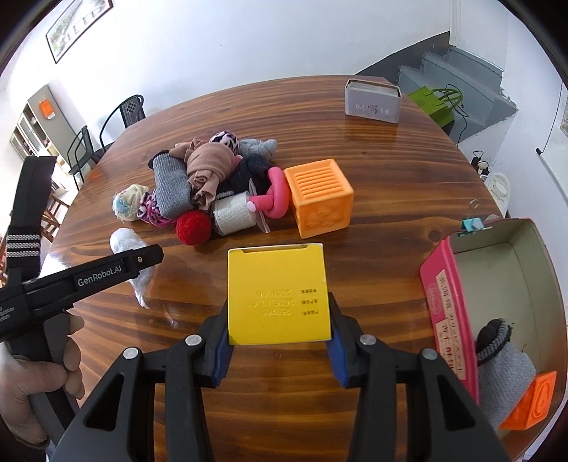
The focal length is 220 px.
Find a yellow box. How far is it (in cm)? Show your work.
Pixel: (279, 295)
Endpoints: (227, 298), (327, 291)
Span in pixels = √((327 − 227)² + (298 − 291)²) = 100 px
Actual span ≈ 4.3 cm
Distance = focal length × actual span ÷ span in pixels = 220 × 4.3 ÷ 100 = 9.5 cm
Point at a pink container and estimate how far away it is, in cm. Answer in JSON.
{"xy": [449, 309], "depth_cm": 12.5}
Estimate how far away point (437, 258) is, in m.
0.15
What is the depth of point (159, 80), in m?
1.40
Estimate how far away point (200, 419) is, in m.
0.04
